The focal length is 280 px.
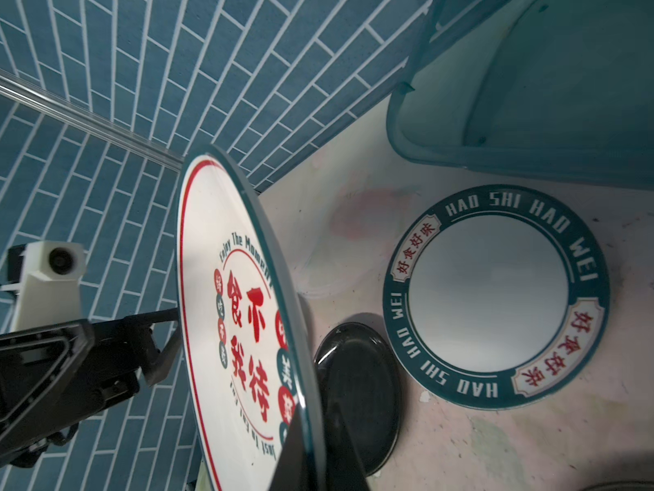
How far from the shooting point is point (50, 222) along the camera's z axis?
565 millimetres

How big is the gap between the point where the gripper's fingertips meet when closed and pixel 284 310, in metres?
0.04

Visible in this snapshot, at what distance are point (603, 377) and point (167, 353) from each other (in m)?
0.33

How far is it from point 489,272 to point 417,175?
5.88 inches

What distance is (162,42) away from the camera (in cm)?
44.5

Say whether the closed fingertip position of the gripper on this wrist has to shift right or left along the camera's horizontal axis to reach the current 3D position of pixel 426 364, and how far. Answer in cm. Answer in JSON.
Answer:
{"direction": "right", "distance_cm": 9.9}

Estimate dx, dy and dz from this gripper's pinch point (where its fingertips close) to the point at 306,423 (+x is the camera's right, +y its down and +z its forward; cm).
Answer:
(0.1, -1.4, -2.8)

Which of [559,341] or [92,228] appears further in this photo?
[92,228]

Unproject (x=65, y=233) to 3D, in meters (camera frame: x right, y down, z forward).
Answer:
(-0.577, -0.025, 0.578)

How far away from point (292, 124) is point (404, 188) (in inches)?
12.64

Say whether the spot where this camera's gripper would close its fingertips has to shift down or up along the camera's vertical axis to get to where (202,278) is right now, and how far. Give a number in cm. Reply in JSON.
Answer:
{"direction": "up", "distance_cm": 3.2}

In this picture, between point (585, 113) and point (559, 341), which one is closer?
point (559, 341)

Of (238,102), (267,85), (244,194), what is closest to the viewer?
(244,194)

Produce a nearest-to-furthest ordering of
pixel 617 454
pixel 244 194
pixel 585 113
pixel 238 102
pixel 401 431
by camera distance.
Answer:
pixel 244 194
pixel 617 454
pixel 585 113
pixel 401 431
pixel 238 102

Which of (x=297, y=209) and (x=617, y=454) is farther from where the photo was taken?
(x=297, y=209)

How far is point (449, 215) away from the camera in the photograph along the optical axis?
29.3 centimetres

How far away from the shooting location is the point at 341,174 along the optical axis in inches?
19.49

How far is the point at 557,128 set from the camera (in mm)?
246

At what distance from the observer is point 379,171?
0.42 m

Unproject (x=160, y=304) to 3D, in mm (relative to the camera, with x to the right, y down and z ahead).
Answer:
(-421, 140, 669)

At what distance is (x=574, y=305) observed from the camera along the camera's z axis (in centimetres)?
20.0

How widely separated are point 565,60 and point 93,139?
85.9 centimetres

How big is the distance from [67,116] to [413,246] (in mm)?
787

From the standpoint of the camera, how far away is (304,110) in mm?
543

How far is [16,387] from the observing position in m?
0.14

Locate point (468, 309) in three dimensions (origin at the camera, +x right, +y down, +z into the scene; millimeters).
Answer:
(131, 56, 261)

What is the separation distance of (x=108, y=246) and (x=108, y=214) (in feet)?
0.23
